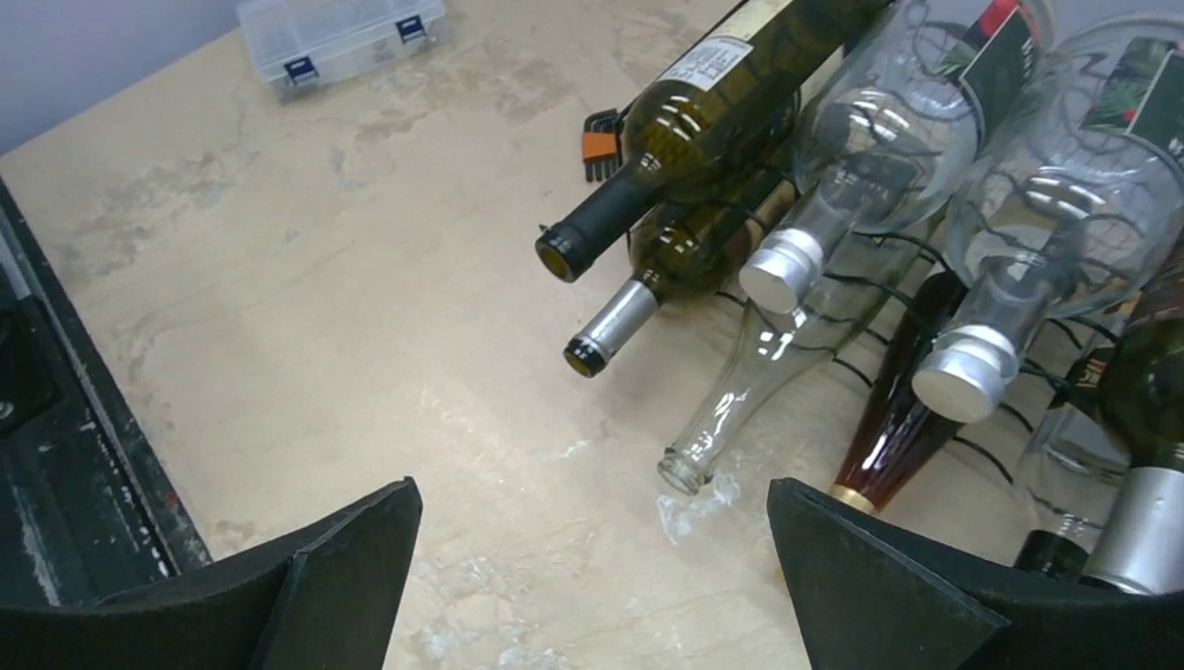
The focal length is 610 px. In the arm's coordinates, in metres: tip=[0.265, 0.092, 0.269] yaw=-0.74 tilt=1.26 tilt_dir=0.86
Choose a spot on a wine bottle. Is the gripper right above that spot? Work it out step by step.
Wine bottle: pixel (902, 433)
Where the gripper would land: (631, 614)
Gap right in the picture ≈ 0.164 m
Gap up in the picture ≈ 0.087 m
Picture right, in the arm's axes = (cos(yaw), sin(yaw)) = (cos(-0.74), sin(-0.74)) = (0.738, -0.674)
Picture up, in the arm's axes = (-sin(yaw), cos(yaw)) = (0.674, 0.738)
Move = gap right × picture right + gap up × picture up = 0.164 × (0.738, -0.674) + 0.087 × (0.674, 0.738) = (0.180, -0.046) m
Target = tip + move = (0.265, 0.092) + (0.180, -0.046) = (0.445, 0.046) m
Distance to move = √(0.180² + (-0.046)²) = 0.186 m
Lined up (within 0.02 m)? 0.186 ≥ 0.02, so no
